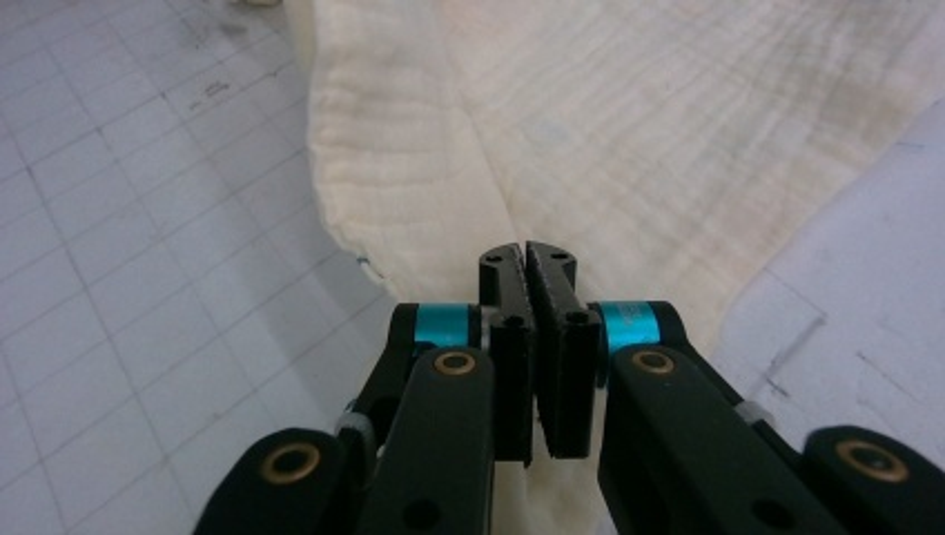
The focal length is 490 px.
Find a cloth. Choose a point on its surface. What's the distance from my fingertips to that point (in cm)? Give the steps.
Where the fingertips would meet: at (510, 295), depth ≈ 11.2 cm
Cloth: at (638, 132), depth ≈ 14.7 cm
Ahead = object depth − fingertip depth = 14.7 − 11.2 = 3.5 cm
Right of the fingertips ≈ 4.2 cm
Down from the fingertips ≈ -4.7 cm
Straight-line distance = √(ahead² + right² + down²) = √(3.5² + 4.2² + (-4.7)²) = 7.2 cm
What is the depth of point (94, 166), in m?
0.156
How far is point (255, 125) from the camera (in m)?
0.159
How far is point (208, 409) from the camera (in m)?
0.117
